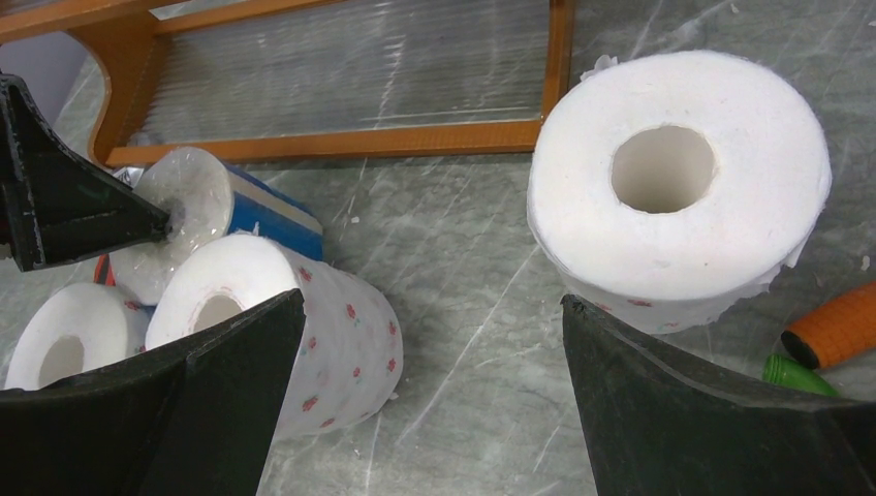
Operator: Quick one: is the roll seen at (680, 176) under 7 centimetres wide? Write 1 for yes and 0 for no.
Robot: 0
